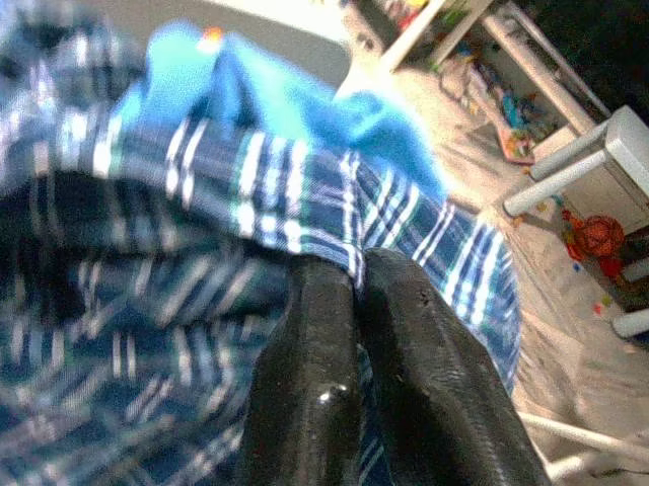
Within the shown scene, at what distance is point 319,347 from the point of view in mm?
61

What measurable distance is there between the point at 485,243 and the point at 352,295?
0.097 m

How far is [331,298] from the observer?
0.071 metres

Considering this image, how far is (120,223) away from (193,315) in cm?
3.1

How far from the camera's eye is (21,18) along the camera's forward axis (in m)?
0.132

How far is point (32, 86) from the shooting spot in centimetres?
12.4

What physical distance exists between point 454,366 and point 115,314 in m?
0.092

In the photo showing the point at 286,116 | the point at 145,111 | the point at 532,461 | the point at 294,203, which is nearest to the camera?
the point at 532,461

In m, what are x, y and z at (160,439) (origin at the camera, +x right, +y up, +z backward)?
(-0.047, -0.056, -0.115)

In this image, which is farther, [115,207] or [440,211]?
[440,211]

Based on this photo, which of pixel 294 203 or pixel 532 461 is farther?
pixel 294 203

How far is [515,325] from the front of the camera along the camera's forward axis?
0.156 metres

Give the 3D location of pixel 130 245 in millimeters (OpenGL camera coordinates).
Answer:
(-52, -1, -107)

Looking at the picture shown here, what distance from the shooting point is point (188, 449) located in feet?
0.379

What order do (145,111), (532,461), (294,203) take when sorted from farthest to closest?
(145,111)
(294,203)
(532,461)

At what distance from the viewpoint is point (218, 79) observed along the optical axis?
0.153 metres

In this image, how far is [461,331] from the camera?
0.219 ft

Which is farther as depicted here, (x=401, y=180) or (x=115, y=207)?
(x=401, y=180)

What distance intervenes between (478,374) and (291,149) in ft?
0.243

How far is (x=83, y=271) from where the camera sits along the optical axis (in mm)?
111

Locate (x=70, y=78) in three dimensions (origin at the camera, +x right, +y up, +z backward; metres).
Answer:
(-0.083, 0.052, -0.131)

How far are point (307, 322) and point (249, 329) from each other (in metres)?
0.049
